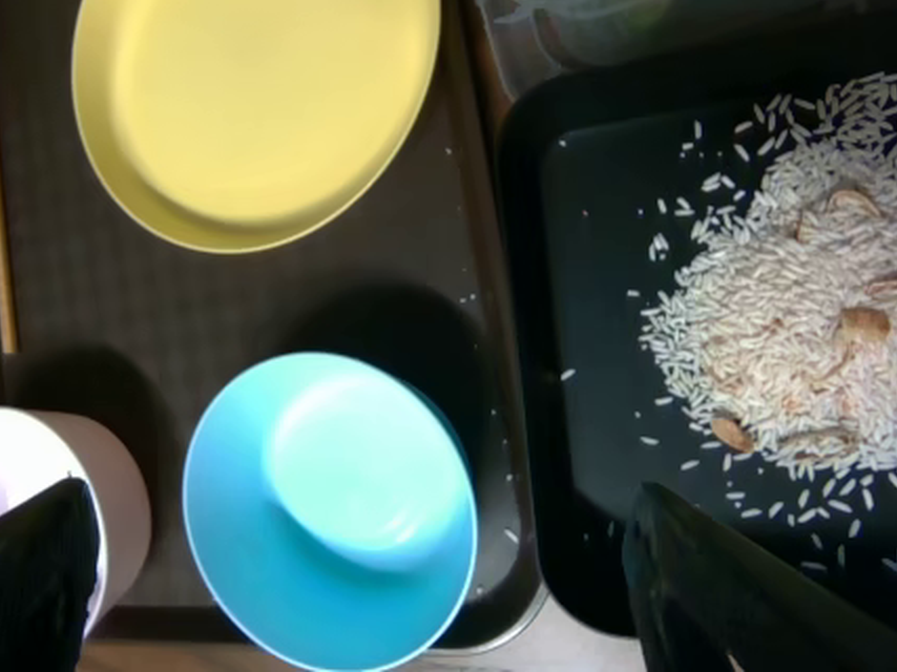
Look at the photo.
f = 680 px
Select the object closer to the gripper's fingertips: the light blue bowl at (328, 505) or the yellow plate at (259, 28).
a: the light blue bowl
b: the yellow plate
a
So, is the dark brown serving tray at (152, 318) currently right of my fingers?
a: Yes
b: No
b
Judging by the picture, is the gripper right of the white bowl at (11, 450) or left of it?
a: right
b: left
a
